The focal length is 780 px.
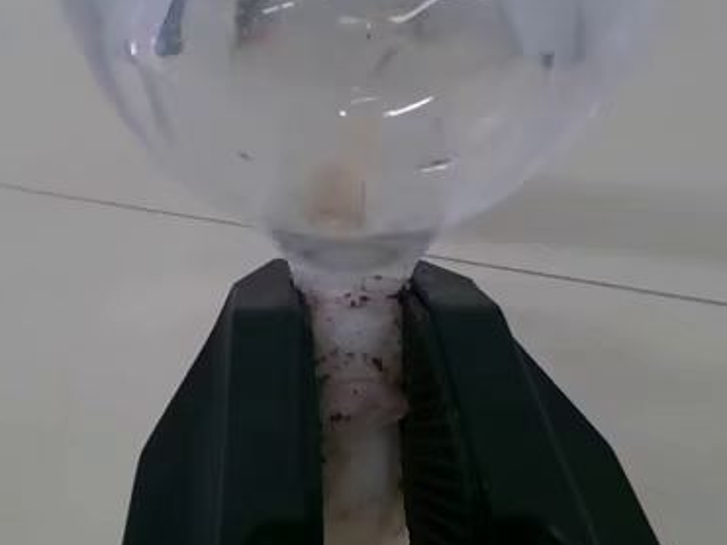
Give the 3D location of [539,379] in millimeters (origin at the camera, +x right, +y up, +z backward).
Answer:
(19, -11, -89)

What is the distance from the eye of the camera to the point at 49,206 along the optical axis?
229 mm

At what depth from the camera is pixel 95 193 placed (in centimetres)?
23.4

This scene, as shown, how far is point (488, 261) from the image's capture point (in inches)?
8.34

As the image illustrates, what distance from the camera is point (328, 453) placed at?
7.9 centimetres

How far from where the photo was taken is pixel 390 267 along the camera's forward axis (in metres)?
0.078

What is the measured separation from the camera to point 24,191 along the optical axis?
23.5 centimetres

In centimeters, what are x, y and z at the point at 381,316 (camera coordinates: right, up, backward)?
(0.2, -0.4, -8.2)

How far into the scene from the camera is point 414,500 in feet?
0.252

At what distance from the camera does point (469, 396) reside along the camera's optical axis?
7.0 centimetres

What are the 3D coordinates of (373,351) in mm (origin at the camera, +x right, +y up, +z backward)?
(1, -8, -82)

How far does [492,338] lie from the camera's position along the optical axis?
0.259ft

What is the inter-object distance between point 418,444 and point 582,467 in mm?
15
